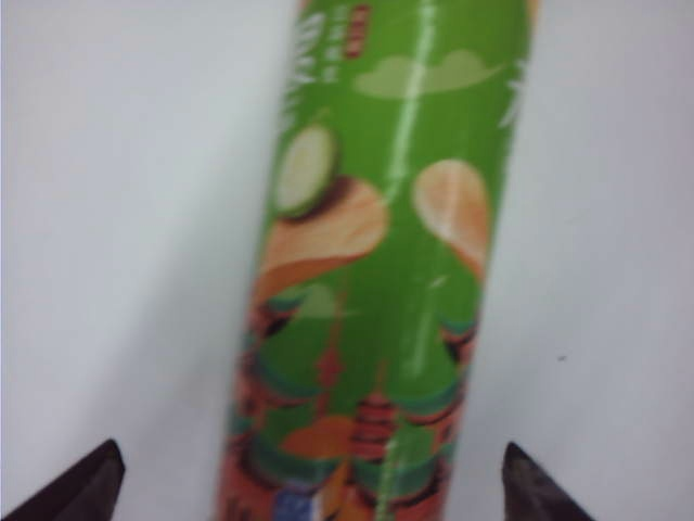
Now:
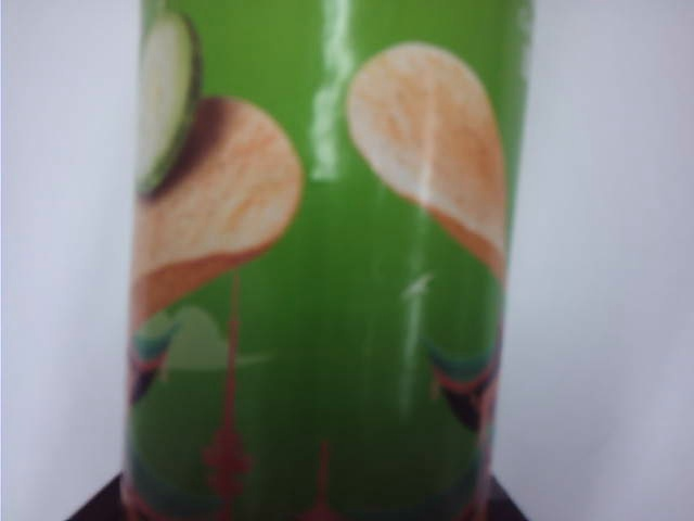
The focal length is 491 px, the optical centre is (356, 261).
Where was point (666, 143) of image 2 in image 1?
[665, 32]
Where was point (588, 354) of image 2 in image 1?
[584, 163]
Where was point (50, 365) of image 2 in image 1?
[191, 86]
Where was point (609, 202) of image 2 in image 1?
[622, 62]
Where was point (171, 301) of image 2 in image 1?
moved
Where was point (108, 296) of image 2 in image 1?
[251, 44]
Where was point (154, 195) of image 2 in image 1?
moved
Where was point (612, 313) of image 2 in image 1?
[606, 138]
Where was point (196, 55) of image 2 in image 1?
moved
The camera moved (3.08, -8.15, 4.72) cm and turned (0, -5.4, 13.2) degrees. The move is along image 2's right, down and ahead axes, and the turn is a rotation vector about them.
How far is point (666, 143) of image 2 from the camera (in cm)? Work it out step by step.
In image 1: (665, 32)
Lens distortion: small
With the camera's turn undone = (665, 32) rotated by (0, 5.4, -13.2) degrees = (667, -56)
Parallax in y = -56 - 143 = -199 px
Pixels from centre = -56 - 261 = -317 px
Depth = (focal length · move down - pixels from centre · move ahead) / parallax = (491 · (-8.15) - (-317) · 4.72) / (-199) = (-4001.65 - (-1496.24)) / (-199) = -2505.41 / (-199) = 12.6 cm
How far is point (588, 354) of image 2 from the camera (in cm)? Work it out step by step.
In image 1: (584, 163)
Lens distortion: small
With the camera's turn undone = (584, 163) rotated by (0, 5.4, -13.2) degrees = (612, 101)
Parallax in y = 101 - 354 = -253 px
Pixels from centre = 101 - 261 = -160 px
Depth = (focal length · move down - pixels from centre · move ahead) / parallax = (491 · (-8.15) - (-160) · 4.72) / (-253) = (-4001.65 - (-755.2)) / (-253) = -3246.45 / (-253) = 12.8 cm
